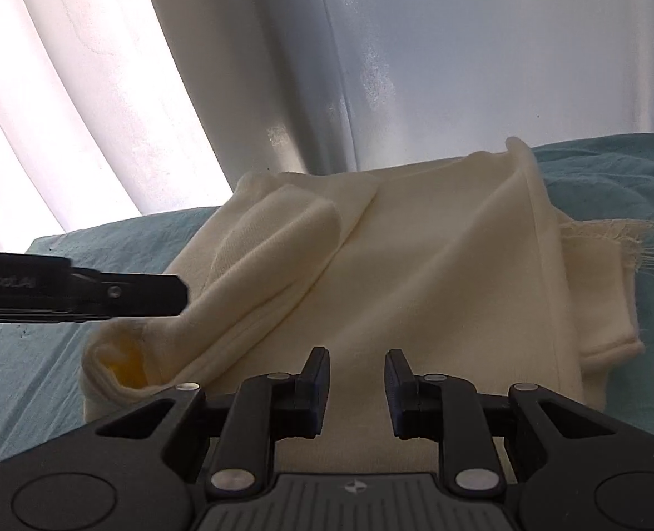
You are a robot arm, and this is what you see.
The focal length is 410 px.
[request] What's the camera's distance to the spot at x=463, y=345?
[reply] Approximately 6.4 inches
[request] camera to the spot at x=149, y=61 distance pls
[reply] Approximately 15.6 inches
[request] What's nearer the camera in this picture, the spot at x=466, y=487 or the spot at x=79, y=82?
[reply] The spot at x=466, y=487
[request] State how much farther from the camera the spot at x=231, y=107 is than the spot at x=69, y=302.
[reply] Approximately 11.6 inches
[request] What's the z-distance of the spot at x=159, y=66 from the camera?
[reply] Approximately 15.7 inches
[request] Give the 3D distance separating the spot at x=466, y=487 and the spot at x=69, y=302.
[reply] Approximately 5.1 inches
